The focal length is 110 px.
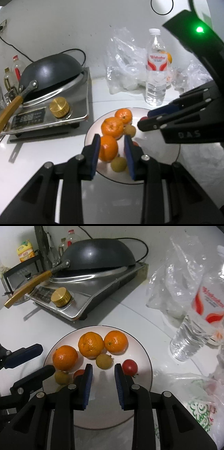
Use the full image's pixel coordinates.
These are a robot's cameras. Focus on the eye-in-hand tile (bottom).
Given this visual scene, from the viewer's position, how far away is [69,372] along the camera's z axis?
0.167 meters

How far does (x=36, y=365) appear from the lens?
7.15 inches

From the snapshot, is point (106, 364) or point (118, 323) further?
point (118, 323)

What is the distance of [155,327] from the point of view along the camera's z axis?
0.243 m

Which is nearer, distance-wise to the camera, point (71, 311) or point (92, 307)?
point (71, 311)

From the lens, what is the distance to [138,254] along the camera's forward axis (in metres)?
0.370

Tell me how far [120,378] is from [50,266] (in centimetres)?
103.1

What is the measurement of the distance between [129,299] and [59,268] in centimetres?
24.6

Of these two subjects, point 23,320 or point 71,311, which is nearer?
point 71,311

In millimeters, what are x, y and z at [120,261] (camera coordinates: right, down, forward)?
(32, -239, 267)

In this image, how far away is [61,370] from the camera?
15.0cm

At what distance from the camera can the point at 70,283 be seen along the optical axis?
0.231 meters

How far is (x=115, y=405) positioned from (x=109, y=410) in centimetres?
1.1

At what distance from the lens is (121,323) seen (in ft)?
0.824

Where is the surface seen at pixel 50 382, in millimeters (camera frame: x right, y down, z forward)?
(-99, 74, 141)

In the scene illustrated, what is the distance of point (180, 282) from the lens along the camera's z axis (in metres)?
0.168

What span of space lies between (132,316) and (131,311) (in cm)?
1.9
